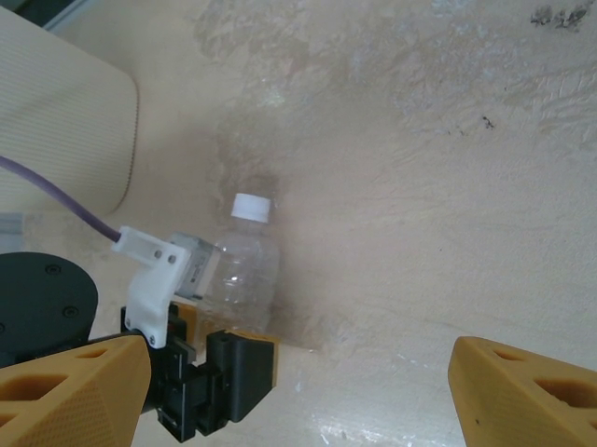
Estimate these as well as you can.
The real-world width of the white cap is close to 2 cm.
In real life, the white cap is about 3 cm long.
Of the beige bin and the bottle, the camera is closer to the bottle.
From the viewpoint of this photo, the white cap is 30 cm away.
